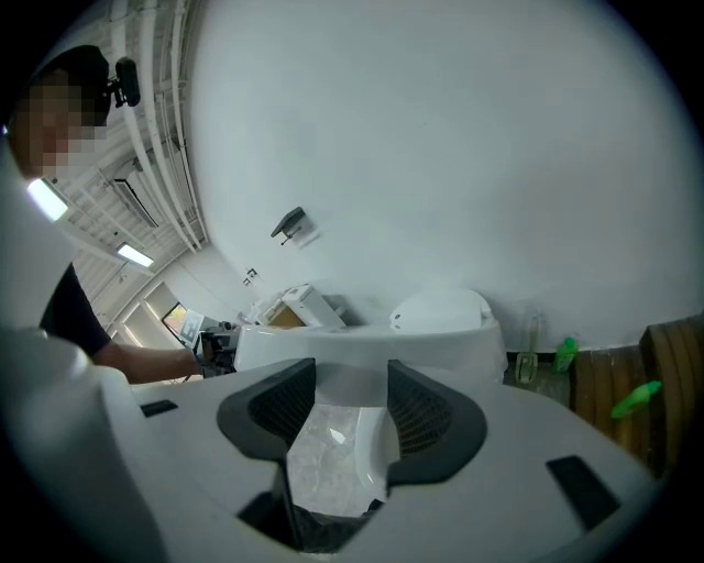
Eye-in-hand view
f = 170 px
Could you estimate how far the spot at column 503, row 254 is from the camera?
a: 37.3 cm
b: 20.0 cm
c: 10.7 cm
d: 5.8 cm
Answer: a
Could you estimate how far the lid at pixel column 442, row 312 is from the camera?
a: 48.3 cm
b: 31.5 cm
Answer: a
Could you estimate how far the spot at column 250, row 290 is from the camera?
a: 1563.7 cm
b: 201.2 cm
c: 398.6 cm
d: 789.4 cm
Answer: c
Could you estimate how far the spot at column 471, row 295 is from the camera?
a: 46.4 cm
b: 84.7 cm
Answer: a
